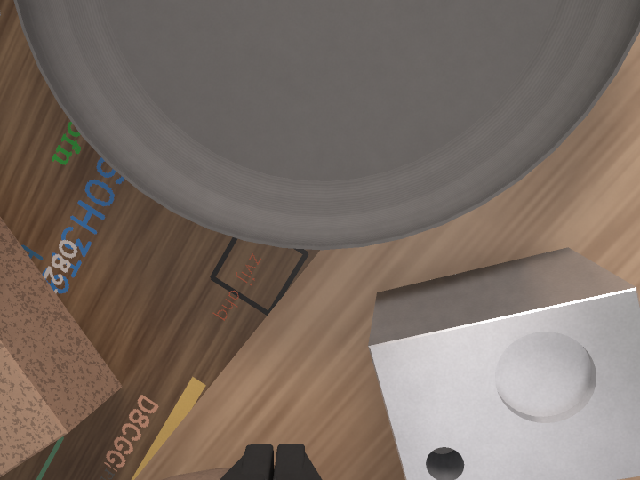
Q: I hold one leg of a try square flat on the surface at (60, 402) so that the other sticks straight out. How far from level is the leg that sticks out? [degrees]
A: 0
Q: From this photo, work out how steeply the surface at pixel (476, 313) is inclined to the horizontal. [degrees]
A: 90
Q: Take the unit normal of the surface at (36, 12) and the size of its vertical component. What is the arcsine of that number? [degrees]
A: 23
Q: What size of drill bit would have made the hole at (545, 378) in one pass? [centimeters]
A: 3
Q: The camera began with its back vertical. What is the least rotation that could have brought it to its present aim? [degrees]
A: 77
